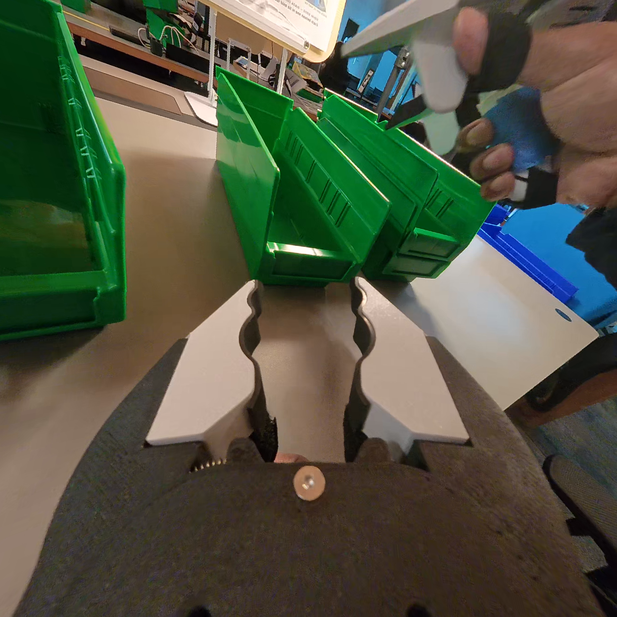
Taking depth into account, what's the distance between the surface at [559, 123] and the surface at [16, 311], in cm? -> 30.3
Which one is closer up, the surface at [316, 244] or the surface at [16, 311]? -> surface at [16, 311]
What is the distance between the camera and the surface at [111, 165], in cm? -> 10.1
Does the surface at [410, 389] sit beyond the 3 cm mark from the camera? Yes or no? -> Yes.
I need to know: is the surface at [212, 8] nearer the camera than the surface at [559, 123] is? Yes or no? -> No.
Give the depth of the surface at [463, 527] relative to the camera. (in cm) -> 4.5
What's the straight distance from the surface at [463, 527] over to the surface at [316, 244], in cm? -> 27.3
